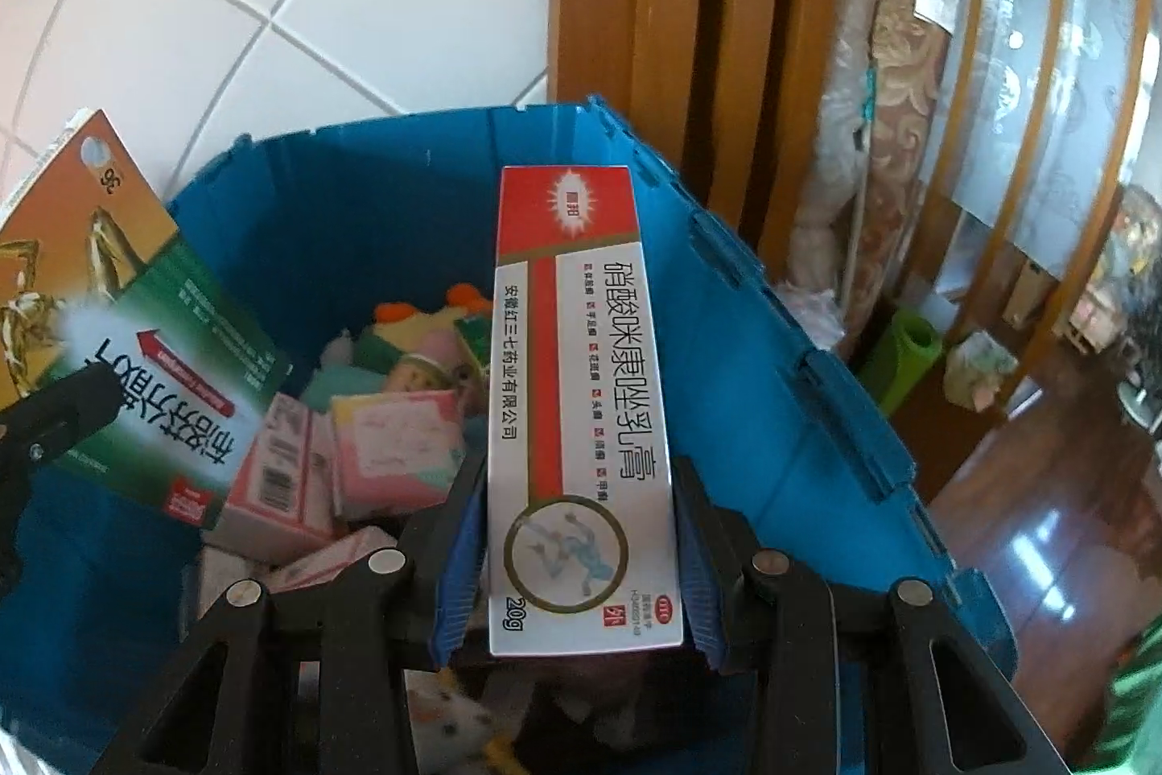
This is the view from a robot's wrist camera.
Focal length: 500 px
In this image, the depth of the red-white carton is roughly one hundred ten millimetres.
Side to side, the width of the red-white carton is about thirty-nine millimetres.
